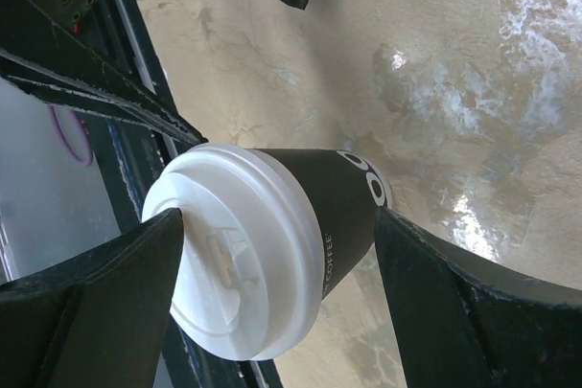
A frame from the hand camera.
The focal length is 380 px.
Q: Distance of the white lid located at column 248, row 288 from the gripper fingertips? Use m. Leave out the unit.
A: 0.032
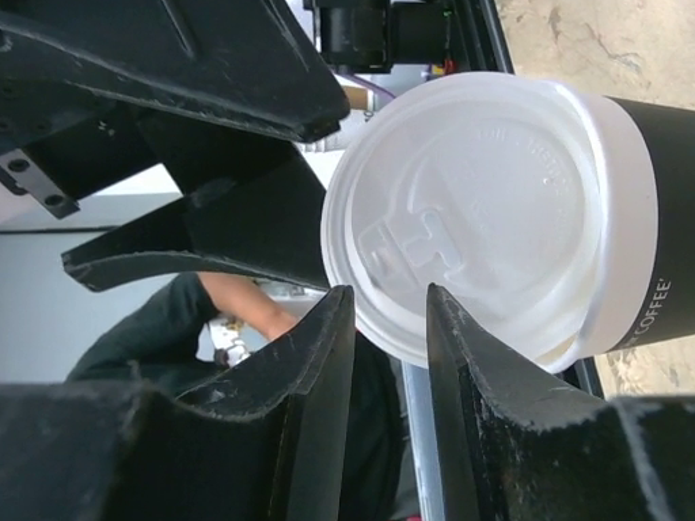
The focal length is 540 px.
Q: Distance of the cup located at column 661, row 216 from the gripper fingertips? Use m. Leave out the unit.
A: 0.073
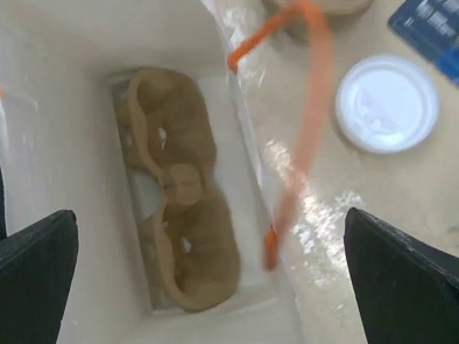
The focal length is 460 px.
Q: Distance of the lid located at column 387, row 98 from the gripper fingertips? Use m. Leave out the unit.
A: 0.339
